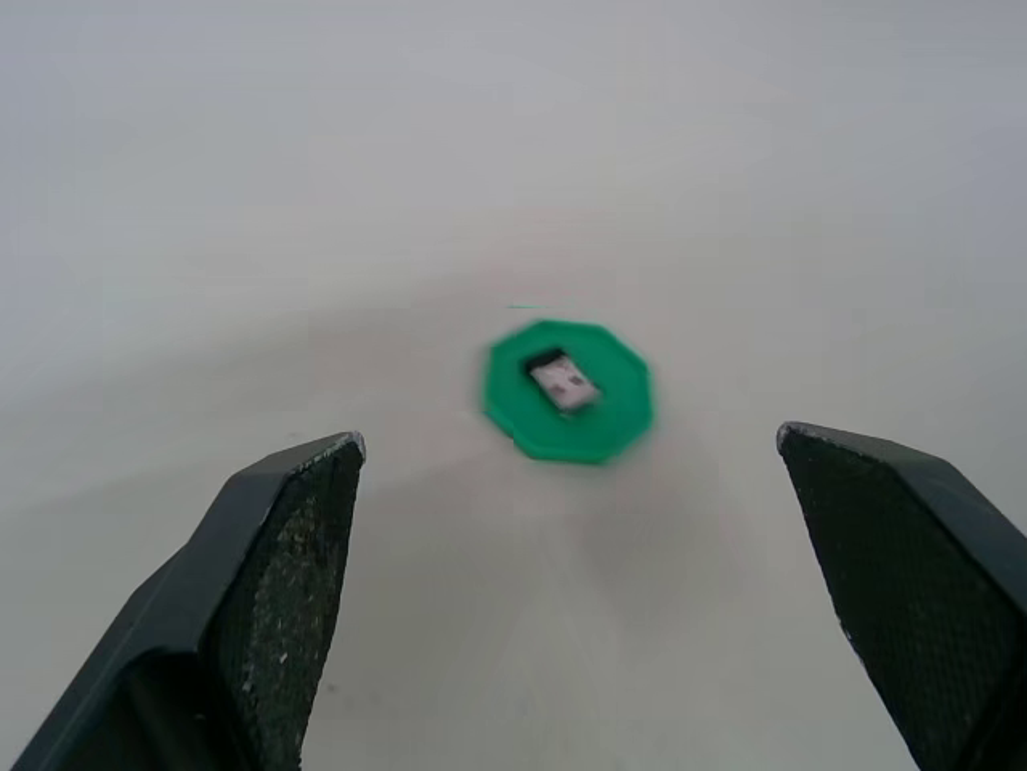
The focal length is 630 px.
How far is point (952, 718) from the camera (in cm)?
6.4
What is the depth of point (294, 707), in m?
0.069
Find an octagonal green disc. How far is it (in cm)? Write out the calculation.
Position in the image: (597, 432)
Edges: (484, 383), (652, 399)
Apparent size = √((652 - 484)² + (399 - 383)²) = 169 px
Physical size ≈ 4.7 cm
Distance from the camera = focal length · physical size / apparent size = 630 · 4.7 / 169 = 17.5 cm
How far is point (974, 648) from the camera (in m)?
0.061
